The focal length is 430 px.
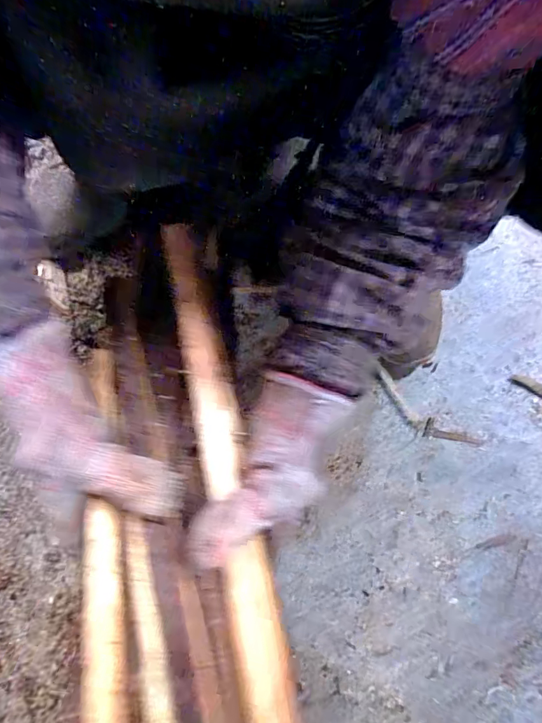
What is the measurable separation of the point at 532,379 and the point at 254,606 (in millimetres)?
393

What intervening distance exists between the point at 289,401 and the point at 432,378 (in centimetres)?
24.5

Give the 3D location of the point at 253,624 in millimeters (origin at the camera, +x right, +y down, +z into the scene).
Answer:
(-10, 150, 232)

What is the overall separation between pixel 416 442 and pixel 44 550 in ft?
1.252

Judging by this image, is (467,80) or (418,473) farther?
(418,473)

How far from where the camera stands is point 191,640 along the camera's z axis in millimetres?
205

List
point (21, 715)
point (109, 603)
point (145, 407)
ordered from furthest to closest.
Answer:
1. point (21, 715)
2. point (145, 407)
3. point (109, 603)

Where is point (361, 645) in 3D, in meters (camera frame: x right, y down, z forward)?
(0.084, 0.269, 0.392)

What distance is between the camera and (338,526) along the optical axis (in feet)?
1.359

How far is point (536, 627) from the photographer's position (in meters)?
0.414

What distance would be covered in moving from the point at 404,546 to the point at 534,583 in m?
0.131

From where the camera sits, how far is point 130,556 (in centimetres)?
21.9

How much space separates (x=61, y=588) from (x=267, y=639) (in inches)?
9.77

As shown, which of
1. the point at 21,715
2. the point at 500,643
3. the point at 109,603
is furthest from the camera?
the point at 500,643

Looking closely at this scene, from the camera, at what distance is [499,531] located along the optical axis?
434 mm

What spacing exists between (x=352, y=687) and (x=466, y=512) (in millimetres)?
199

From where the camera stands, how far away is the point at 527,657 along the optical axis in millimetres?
406

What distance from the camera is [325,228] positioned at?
10.94 inches

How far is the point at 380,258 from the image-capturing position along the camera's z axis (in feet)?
0.865

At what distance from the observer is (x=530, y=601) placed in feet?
1.378

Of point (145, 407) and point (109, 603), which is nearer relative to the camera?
point (109, 603)

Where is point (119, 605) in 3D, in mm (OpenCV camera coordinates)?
(-80, 129, 211)

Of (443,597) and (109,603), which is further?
(443,597)
